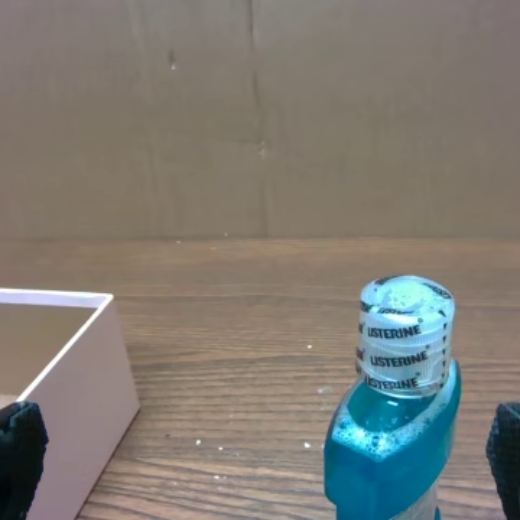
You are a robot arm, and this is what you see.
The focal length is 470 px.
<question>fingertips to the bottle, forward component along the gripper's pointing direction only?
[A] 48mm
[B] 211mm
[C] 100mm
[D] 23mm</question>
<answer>[A]</answer>
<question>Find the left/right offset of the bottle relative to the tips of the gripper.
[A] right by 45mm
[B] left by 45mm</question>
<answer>[A]</answer>
